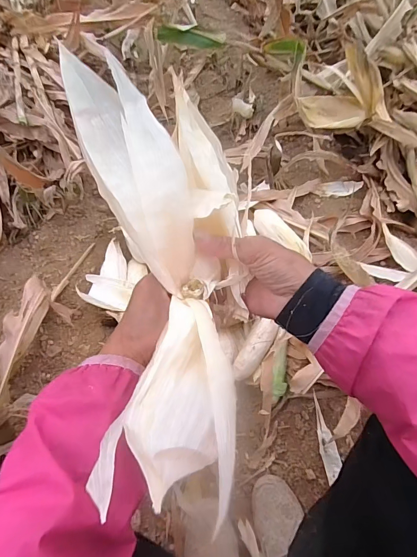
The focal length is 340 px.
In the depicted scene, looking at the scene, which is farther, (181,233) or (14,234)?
(14,234)

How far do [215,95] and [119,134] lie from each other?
4.407 feet

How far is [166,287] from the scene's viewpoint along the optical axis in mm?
304

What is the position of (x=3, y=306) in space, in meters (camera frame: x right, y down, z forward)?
(-0.490, 0.067, 0.821)

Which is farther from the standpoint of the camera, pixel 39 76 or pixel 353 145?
pixel 39 76

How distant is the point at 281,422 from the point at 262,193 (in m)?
0.581

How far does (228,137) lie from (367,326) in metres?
1.107

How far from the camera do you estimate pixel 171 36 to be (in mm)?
1232

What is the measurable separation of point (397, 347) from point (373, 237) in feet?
2.066

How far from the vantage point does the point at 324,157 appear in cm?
95.6

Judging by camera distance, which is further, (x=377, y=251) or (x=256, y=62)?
(x=256, y=62)

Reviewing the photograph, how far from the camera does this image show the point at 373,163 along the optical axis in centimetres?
105.2

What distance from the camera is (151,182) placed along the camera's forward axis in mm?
274

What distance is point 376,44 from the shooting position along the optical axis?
105.9 centimetres

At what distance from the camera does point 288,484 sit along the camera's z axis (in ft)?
2.045

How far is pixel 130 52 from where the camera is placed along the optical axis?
1821 mm

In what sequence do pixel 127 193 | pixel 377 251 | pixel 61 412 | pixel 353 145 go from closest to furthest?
1. pixel 61 412
2. pixel 127 193
3. pixel 377 251
4. pixel 353 145

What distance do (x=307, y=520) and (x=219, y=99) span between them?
144.9 centimetres

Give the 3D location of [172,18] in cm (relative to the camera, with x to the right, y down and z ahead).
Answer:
(-15.2, -108.8, 143.7)

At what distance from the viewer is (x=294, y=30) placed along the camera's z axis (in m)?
1.770

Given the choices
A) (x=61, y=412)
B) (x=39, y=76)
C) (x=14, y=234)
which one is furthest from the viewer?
(x=39, y=76)

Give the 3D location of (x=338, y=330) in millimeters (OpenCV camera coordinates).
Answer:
(106, 42, 279)

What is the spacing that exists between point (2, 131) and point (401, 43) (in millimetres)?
1311
